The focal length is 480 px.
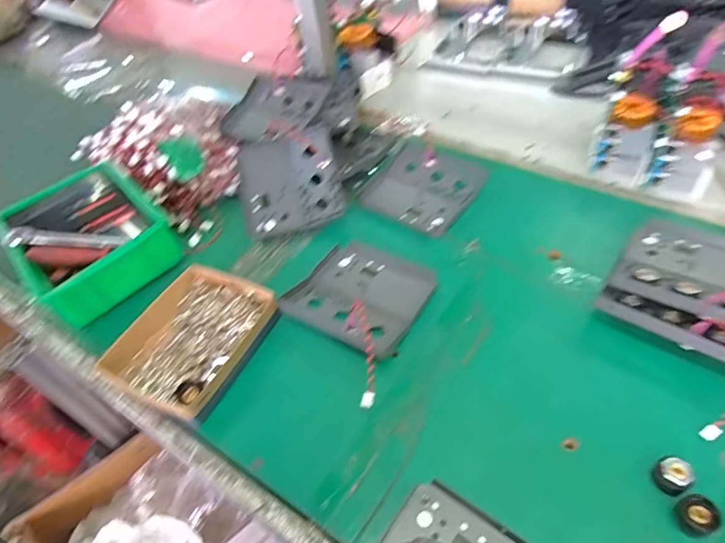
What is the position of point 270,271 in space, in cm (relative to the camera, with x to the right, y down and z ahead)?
(-13.0, 0.0, 67.7)

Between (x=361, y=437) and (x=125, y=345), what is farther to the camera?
(x=125, y=345)

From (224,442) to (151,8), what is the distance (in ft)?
5.383

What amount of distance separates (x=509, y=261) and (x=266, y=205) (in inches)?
14.50

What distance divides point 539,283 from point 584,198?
202 millimetres

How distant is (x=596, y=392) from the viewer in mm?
515

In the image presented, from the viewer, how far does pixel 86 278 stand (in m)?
0.585

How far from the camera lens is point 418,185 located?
2.481ft

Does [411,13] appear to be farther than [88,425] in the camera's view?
Yes

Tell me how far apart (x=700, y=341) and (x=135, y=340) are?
0.629m

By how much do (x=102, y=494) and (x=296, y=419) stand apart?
0.581 meters

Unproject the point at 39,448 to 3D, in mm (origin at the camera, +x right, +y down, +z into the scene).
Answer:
(-727, 398, 1087)

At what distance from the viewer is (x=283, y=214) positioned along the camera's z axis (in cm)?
72.6

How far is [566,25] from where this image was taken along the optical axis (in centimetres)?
103.1

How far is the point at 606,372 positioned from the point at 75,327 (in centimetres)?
64.7

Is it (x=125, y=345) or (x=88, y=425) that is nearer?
(x=125, y=345)

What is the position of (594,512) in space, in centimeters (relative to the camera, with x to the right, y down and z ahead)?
(21.3, 22.1, 43.3)

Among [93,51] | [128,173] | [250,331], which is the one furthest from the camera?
[93,51]

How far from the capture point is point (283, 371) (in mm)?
569

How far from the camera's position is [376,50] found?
0.942m

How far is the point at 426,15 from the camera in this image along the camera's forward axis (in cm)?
119.4

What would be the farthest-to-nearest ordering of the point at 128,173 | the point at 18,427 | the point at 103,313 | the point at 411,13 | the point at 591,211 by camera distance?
the point at 411,13, the point at 18,427, the point at 128,173, the point at 591,211, the point at 103,313

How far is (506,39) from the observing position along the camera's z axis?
3.529ft
